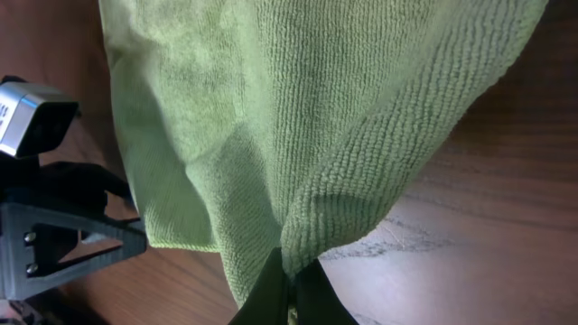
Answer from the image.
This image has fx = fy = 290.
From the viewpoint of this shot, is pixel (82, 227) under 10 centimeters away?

No.

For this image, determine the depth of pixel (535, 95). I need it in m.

0.111 meters.

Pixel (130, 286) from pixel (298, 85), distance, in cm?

28.3 centimeters.

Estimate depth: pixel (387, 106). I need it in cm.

9.6 centimeters.

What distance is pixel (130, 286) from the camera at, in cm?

30.1 centimeters.

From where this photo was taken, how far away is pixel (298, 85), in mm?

147 millimeters.

